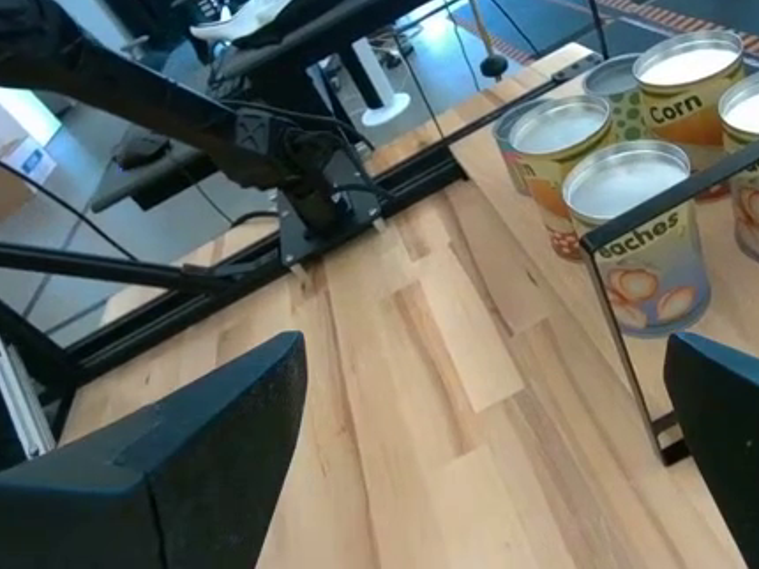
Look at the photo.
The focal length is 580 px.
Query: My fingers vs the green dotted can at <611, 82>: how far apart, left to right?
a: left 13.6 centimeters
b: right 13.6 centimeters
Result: b: right 13.6 centimeters
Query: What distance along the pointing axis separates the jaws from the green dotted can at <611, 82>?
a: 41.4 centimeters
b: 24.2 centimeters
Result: a: 41.4 centimeters
